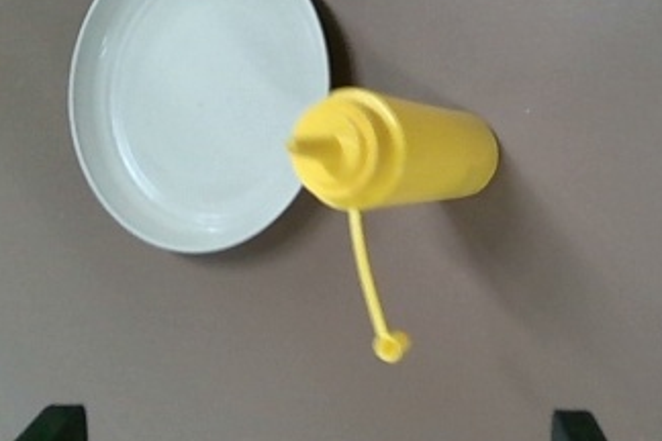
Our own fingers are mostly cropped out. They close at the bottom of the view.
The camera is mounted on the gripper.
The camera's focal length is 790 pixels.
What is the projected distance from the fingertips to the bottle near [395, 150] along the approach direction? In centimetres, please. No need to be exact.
15cm
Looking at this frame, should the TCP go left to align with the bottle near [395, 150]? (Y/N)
N
